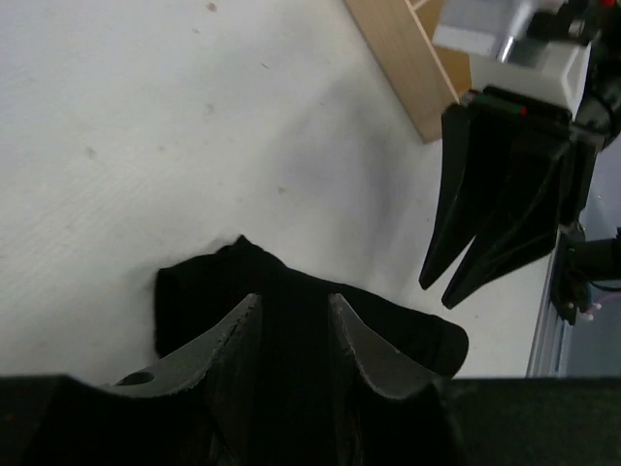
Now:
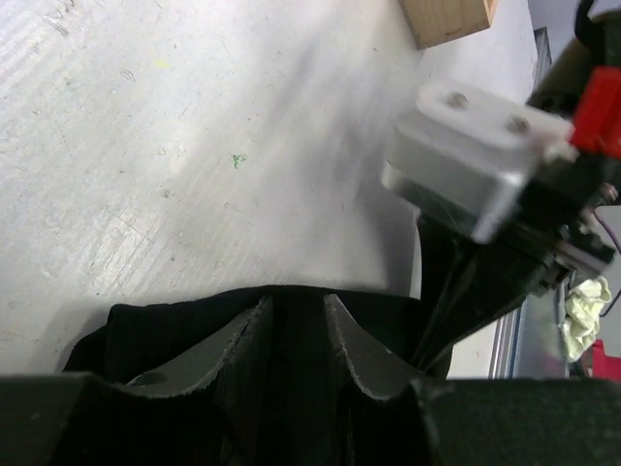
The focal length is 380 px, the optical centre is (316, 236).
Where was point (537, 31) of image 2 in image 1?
hidden
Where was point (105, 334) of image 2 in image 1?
[199, 258]
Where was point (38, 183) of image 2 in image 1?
[185, 181]
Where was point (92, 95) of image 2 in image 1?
[213, 148]
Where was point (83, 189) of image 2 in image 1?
[202, 188]
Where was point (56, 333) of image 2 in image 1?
[179, 250]
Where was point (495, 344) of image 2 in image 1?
hidden
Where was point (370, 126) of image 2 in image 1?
[377, 188]
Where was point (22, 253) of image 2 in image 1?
[173, 209]
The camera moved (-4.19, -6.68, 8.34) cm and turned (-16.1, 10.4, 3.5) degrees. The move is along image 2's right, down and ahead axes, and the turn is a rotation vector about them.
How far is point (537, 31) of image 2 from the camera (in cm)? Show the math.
Match in image 1: hidden, so can't triangulate
Estimated depth ≈ 66.2 cm
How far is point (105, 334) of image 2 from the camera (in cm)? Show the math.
Match in image 1: (199, 258)
Lens distortion: small
Corrected for the turn = (199, 258) rotated by (16.1, -10.4, -3.5) degrees = (112, 157)
Disparity in y = 157 - 334 = -177 px
Pixels from centre = 157 - 236 = -79 px
Depth = (focal length × move down - pixels from centre × move ahead) / disparity = (380 × (-6.68) - (-79) × 8.34) / (-177) = (-2538.4 - (-658.86)) / (-177) = -1879.54 / (-177) = 10.6 cm
